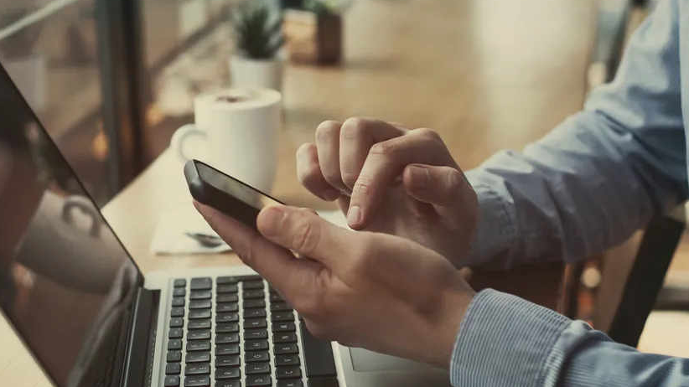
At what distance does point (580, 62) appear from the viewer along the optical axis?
180cm

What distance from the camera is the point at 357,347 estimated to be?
63 cm

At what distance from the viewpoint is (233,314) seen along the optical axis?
2.47ft

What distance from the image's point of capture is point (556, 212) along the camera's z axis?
91cm

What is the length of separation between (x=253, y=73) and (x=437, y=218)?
71cm

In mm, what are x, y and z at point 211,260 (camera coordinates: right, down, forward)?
(-130, 65, 922)

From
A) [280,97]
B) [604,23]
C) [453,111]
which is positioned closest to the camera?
[280,97]

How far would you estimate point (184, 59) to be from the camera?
78.6 inches

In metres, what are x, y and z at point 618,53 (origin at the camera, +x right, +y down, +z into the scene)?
(0.65, -0.33, 2.22)

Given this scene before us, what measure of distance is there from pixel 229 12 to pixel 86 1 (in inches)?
29.1

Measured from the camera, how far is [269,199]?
72 cm

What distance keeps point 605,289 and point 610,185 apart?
0.36m

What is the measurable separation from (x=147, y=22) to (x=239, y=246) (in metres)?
1.21

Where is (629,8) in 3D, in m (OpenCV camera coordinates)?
(0.87, -0.56, 2.86)

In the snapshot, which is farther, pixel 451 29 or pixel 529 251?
pixel 451 29

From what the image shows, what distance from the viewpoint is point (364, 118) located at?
81 cm

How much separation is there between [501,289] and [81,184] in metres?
0.38

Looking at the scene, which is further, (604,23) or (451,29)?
(604,23)

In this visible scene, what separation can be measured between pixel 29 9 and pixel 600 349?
1.13 meters

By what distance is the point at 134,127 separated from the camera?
5.61 feet

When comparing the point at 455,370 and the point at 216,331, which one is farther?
the point at 216,331

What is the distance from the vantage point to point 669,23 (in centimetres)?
95

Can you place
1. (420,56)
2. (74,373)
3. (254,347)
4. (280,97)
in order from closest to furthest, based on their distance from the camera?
1. (74,373)
2. (254,347)
3. (280,97)
4. (420,56)
